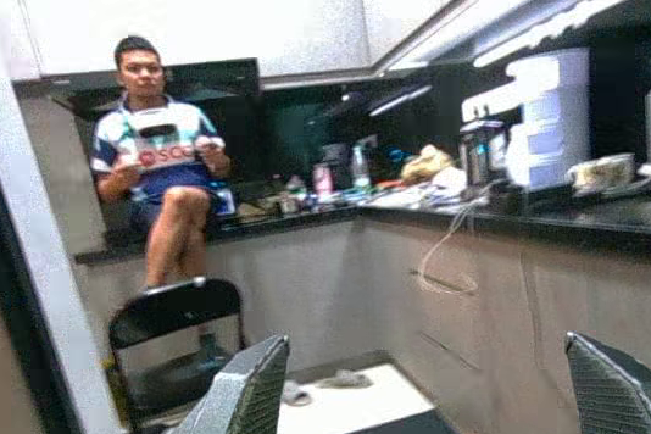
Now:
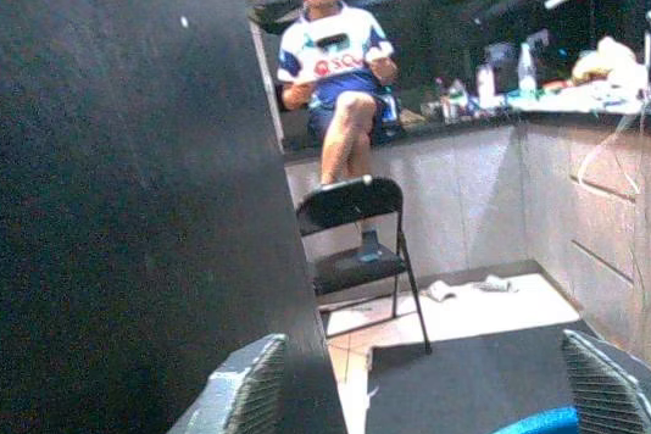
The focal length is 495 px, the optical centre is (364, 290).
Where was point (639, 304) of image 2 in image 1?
[489, 392]
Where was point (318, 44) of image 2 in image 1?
[142, 134]
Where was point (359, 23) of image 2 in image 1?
[187, 117]
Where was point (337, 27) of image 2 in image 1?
[163, 118]
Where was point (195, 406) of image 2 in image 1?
on the gripper
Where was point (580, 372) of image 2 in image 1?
on the gripper
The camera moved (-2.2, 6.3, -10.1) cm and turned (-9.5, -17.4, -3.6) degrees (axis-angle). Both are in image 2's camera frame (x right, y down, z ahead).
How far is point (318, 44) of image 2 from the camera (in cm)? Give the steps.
Same point in image 1: (142, 134)
Lens distortion: small
With the camera's turn undone = (142, 134) rotated by (9.5, 17.4, 3.6) degrees = (309, 46)
Parallax in x = 309 − 318 = -9 px, too small to triangulate
Depth by eye ≈ 169.7 cm
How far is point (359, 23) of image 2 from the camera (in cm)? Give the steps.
Same point in image 1: (187, 117)
Lens distortion: small
With the camera's turn undone = (187, 117) rotated by (9.5, 17.4, 3.6) degrees = (351, 25)
Parallax in x = 351 − 359 = -8 px, too small to triangulate
Depth by eye ≈ 171.1 cm
